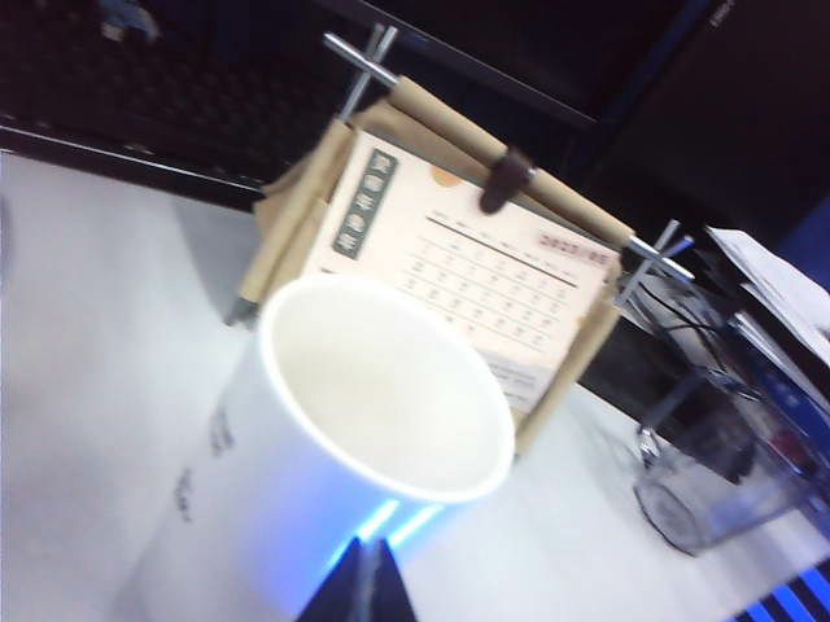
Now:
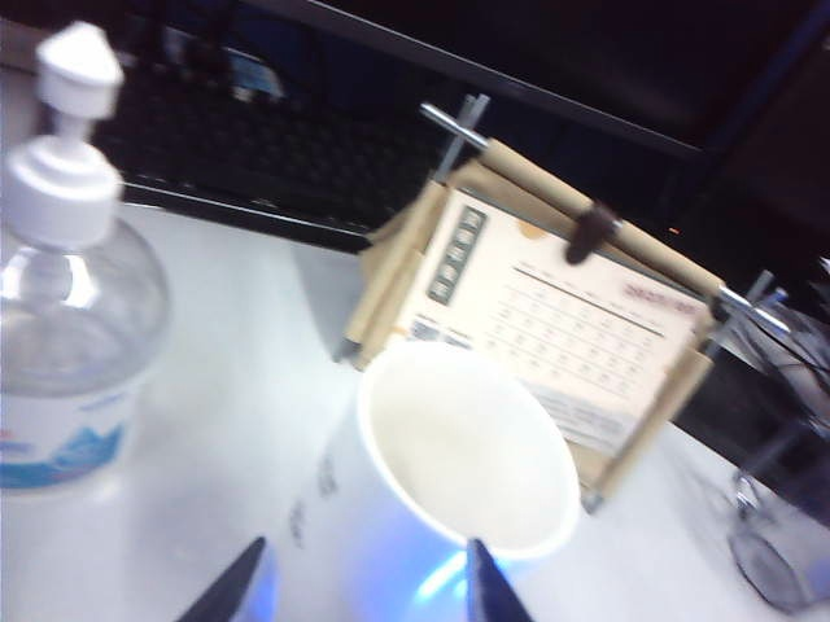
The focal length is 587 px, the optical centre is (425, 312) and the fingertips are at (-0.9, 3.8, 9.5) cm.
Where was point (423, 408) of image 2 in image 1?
[336, 355]
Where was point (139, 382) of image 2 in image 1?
out of view
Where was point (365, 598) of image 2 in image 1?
[270, 569]
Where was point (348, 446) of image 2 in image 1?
[248, 389]
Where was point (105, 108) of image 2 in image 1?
out of view
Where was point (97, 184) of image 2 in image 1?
out of view
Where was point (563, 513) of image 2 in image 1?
[499, 453]
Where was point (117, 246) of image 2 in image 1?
out of view
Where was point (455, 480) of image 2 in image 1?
[373, 433]
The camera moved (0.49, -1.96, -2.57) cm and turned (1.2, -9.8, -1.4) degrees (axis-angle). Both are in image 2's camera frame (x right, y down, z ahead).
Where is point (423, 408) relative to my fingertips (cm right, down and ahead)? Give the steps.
Match in image 1: (336, 355)
Lens distortion: small
Corrected for the turn = (336, 355) rotated by (-1.2, 9.8, 1.4) degrees = (436, 366)
Parallax in y = 366 - 408 = -42 px
Pixels from centre = 366 - 312 = 54 px
Depth = (focal length * move down - pixels from centre * move ahead) / parallax = (587 * (-1.96) - 54 * (-2.57)) / (-42) = (-1150.52 - (-138.78)) / (-42) = -1011.74 / (-42) = 24.1 cm
Right of the camera = (x - centre x) * depth / focal length = (423 - 425) * 24.1 / 587 = -0.1 cm
Down from the camera = (y - centre y) * depth / focal length = (408 - 312) * 24.1 / 587 = 3.9 cm
Offset = (right, down, depth) - fingertips = (-0.1, 3.9, 24.1) - (-0.9, 3.8, 9.5) = (0.8, 0.1, 14.6) cm
Would the fingertips close on that exact spot? no
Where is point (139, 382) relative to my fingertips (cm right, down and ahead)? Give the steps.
Match in image 1: out of view, so can't triangulate
Depth ≈ 22.6 cm
Right of the camera = (x - centre x) * depth / focal length = (139 - 425) * 22.6 / 587 = -11.0 cm
Down from the camera = (y - centre y) * depth / focal length = (382 - 312) * 22.6 / 587 = 2.7 cm
Offset = (right, down, depth) - fingertips = (-11.0, 2.7, 22.6) - (-0.9, 3.8, 9.5) = (-10.1, -1.1, 13.1) cm
Would the fingertips close on that exact spot? no
